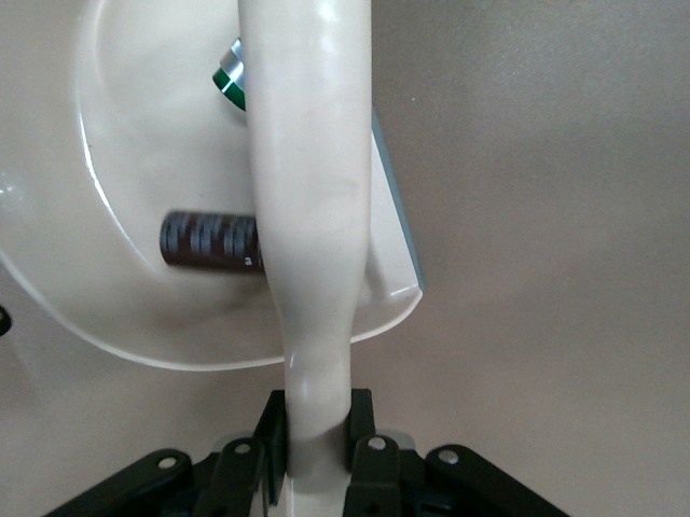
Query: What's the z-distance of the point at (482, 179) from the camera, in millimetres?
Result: approximately 213 mm
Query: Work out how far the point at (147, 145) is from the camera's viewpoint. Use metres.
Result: approximately 0.229 m
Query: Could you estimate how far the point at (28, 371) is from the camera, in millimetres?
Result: approximately 275 mm
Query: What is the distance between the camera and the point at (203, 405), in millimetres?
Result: approximately 263 mm
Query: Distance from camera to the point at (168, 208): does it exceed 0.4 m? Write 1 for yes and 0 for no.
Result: 0
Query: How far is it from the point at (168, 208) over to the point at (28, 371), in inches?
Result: approximately 6.2 in
